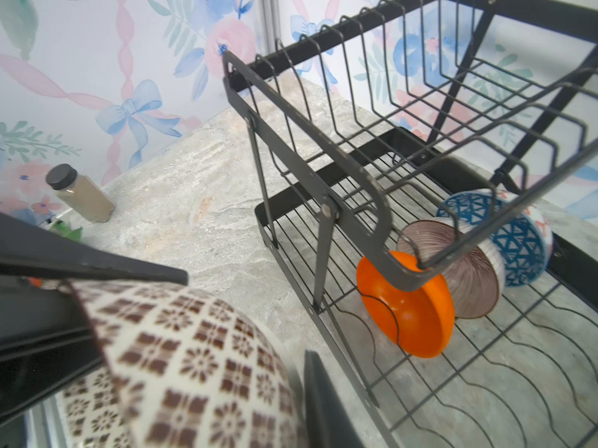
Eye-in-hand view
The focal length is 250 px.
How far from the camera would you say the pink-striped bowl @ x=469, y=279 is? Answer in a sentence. The pink-striped bowl @ x=469, y=279 sits 11.7 inches from the camera.
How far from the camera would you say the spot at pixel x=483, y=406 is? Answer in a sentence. The spot at pixel x=483, y=406 sits 11.6 inches from the camera.
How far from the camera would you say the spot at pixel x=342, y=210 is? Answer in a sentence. The spot at pixel x=342, y=210 sits 5.3 inches from the camera.
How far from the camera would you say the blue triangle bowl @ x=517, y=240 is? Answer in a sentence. The blue triangle bowl @ x=517, y=240 sits 11.3 inches from the camera.
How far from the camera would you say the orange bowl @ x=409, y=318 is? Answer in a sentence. The orange bowl @ x=409, y=318 sits 12.0 inches from the camera.
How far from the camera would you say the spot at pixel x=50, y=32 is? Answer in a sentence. The spot at pixel x=50, y=32 sits 14.4 inches from the camera.
